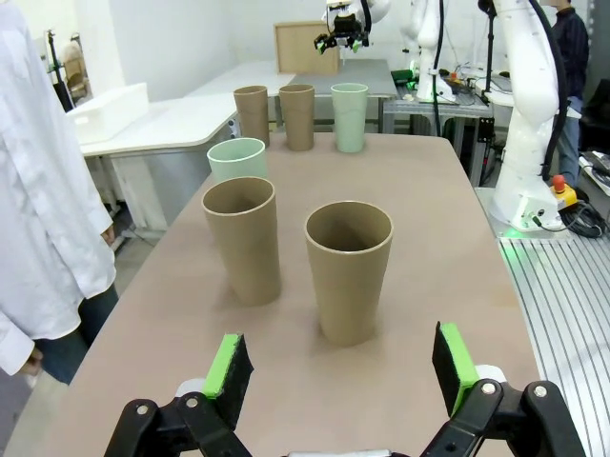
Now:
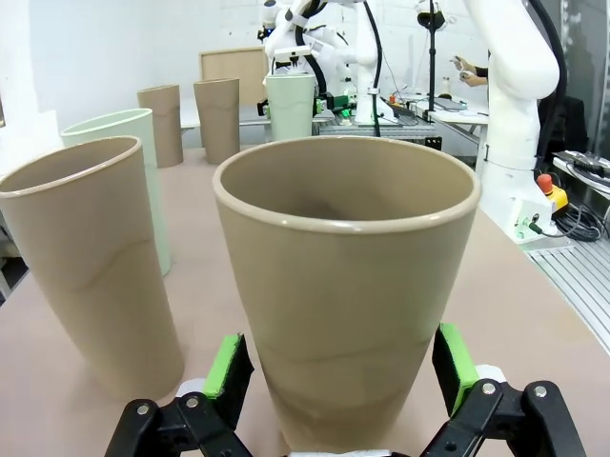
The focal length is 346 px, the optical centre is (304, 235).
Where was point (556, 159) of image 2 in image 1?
[581, 159]
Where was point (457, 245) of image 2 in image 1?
[379, 252]
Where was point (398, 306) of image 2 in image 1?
[360, 266]
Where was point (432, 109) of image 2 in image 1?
[488, 90]
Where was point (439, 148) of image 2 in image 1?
[490, 130]
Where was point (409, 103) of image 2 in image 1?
[469, 79]
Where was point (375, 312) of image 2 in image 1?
[354, 267]
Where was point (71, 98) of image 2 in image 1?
[154, 65]
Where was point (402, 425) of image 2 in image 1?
[384, 326]
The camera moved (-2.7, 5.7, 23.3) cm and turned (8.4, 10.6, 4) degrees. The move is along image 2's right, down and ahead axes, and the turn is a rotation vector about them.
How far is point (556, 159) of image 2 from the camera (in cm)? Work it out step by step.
Match in image 1: (581, 159)
Lens distortion: too large to triangulate
Estimated depth ≈ 84.9 cm
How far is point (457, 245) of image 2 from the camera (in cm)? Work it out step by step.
Match in image 1: (379, 252)
Lens distortion: too large to triangulate
Estimated depth ≈ 8.4 cm
